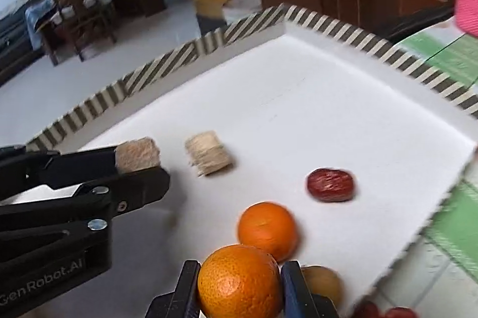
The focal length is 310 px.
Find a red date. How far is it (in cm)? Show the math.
Position in the image: (330, 184)
Edges: (305, 185), (356, 185)
Span in the image = 356 - 305 = 51 px
Physical span ≈ 2.9 cm
Depth = focal length × physical span / span in the image = 310 × 2.9 / 51 = 17.6 cm
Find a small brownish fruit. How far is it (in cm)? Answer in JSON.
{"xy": [323, 282], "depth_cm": 13.0}
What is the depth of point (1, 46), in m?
2.953
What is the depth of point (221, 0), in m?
1.789
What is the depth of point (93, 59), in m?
2.532
